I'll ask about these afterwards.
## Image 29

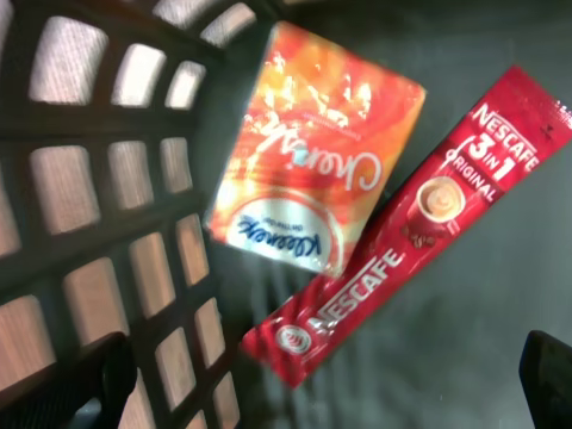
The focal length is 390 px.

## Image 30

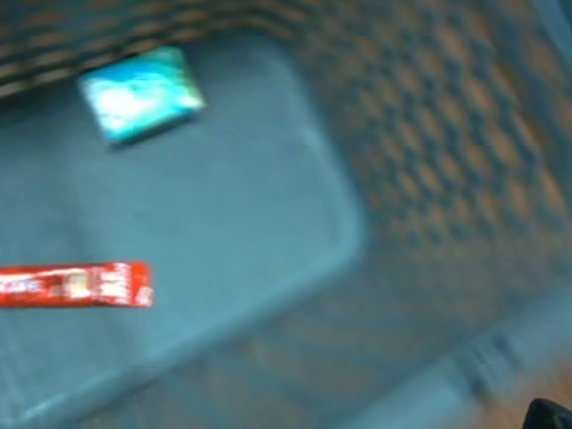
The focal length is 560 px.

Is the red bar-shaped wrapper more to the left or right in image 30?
left

